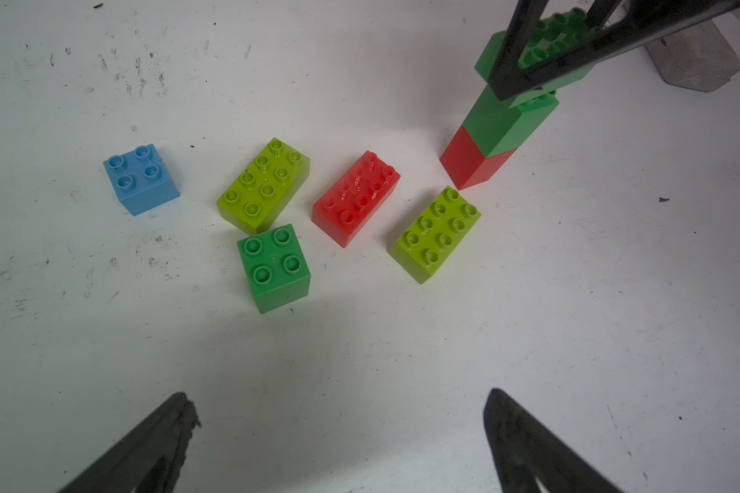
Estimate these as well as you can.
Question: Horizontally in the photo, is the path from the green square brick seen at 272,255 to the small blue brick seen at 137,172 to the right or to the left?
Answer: Left

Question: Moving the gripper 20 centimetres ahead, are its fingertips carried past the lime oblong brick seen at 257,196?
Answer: Yes

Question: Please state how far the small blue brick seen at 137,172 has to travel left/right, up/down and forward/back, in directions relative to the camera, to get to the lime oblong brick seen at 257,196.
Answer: Right 7.5 centimetres, down 1.3 centimetres, forward 0.7 centimetres

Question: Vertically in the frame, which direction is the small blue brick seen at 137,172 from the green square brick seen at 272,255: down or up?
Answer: Up

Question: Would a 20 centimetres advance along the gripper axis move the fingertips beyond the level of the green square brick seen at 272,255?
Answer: Yes

